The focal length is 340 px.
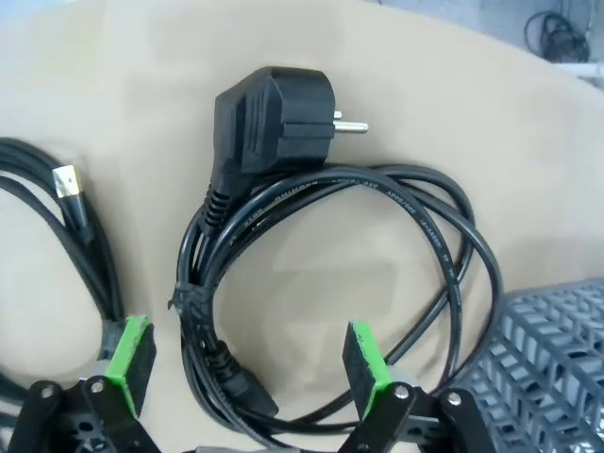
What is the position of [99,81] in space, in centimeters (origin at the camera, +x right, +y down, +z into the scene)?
(-8.5, -6.5, 11.7)

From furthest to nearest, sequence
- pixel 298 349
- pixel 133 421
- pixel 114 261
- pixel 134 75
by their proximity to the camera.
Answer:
pixel 298 349 → pixel 114 261 → pixel 134 75 → pixel 133 421

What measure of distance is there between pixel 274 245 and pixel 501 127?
0.129 metres

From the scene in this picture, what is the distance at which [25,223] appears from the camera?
13.0 centimetres

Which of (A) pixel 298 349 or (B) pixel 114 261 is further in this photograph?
(A) pixel 298 349

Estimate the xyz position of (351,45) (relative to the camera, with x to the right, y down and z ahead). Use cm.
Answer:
(2.1, -7.9, 12.8)

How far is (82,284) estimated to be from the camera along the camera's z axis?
145mm

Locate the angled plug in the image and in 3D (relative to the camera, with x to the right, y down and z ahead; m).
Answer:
(275, 117), at (-0.009, -0.037, 0.104)

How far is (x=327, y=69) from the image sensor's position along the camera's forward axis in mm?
130

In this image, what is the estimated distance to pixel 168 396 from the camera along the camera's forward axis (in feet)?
0.573

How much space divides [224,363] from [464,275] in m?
0.133

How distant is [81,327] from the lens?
15.3cm

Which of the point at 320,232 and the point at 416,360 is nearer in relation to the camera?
the point at 320,232

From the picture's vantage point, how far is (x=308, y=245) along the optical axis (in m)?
0.155

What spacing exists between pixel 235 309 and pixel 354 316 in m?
0.060

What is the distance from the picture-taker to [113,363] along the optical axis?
90 millimetres

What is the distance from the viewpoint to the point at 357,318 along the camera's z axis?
17.2cm
